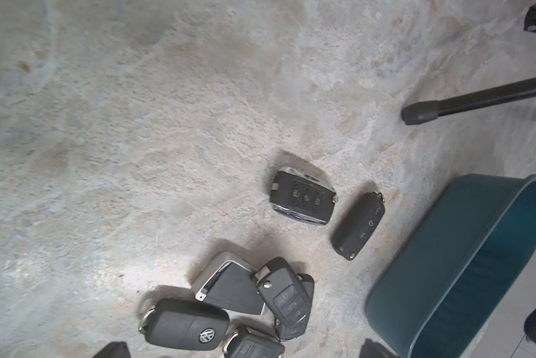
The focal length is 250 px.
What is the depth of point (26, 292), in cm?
14.6
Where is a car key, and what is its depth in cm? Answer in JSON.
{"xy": [179, 325], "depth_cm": 18.1}
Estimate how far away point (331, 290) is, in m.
0.274
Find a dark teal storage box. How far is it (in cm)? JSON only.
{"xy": [437, 294], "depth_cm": 25.1}
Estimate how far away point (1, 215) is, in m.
0.130
